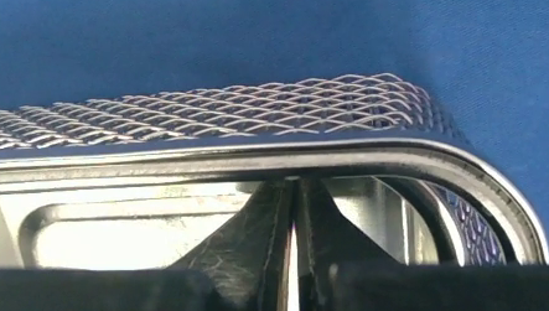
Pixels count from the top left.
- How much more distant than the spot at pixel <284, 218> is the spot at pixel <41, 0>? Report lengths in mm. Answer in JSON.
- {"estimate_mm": 37}
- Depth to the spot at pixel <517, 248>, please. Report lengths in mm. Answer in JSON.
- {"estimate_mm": 80}
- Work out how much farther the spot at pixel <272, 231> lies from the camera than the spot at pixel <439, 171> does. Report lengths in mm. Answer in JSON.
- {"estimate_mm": 21}
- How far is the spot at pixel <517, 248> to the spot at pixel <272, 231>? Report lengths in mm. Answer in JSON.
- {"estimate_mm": 41}
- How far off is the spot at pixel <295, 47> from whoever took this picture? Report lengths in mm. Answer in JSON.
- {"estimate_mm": 141}
